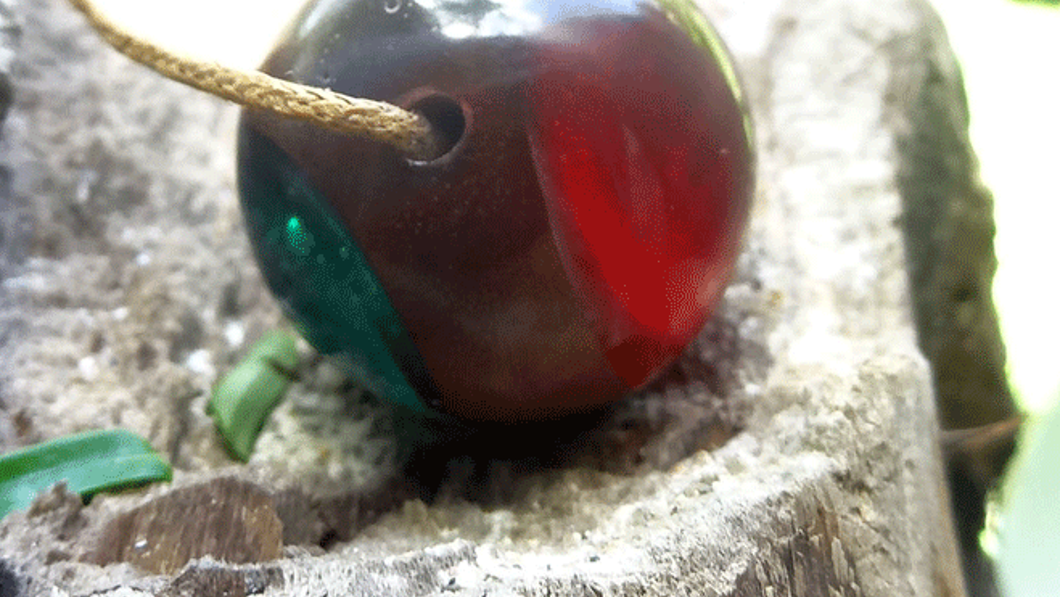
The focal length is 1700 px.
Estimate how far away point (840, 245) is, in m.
0.089
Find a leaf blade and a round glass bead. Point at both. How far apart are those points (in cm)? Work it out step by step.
Leaf blade: at (42, 473), depth ~ 7.6 cm
Round glass bead: at (513, 181), depth ~ 7.0 cm
Difference in the image plane ~ 2.5 cm
Depth difference = 7.6 - 7.0 = 0.6 cm
Straight-line distance = sqrt(difference in the image plane**2 + depth difference**2) = sqrt(2.5**2 + 0.6**2) = 2.6 cm
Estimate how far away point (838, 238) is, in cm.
8.9
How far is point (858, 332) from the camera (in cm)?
8.3
